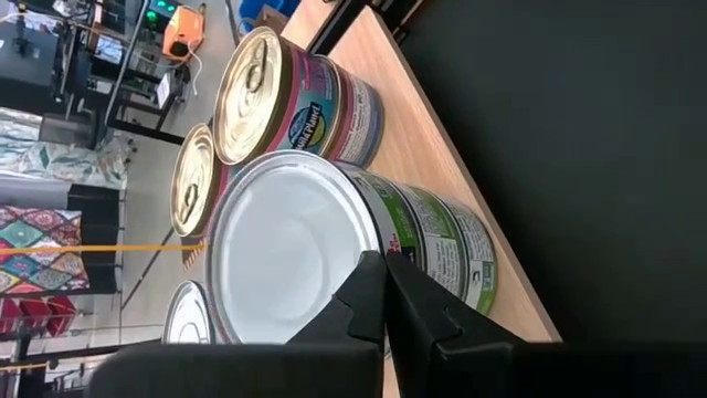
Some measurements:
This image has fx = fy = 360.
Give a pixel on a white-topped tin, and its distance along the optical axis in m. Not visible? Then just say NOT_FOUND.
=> (289, 249), 0.14 metres
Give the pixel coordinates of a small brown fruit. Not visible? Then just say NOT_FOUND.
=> NOT_FOUND
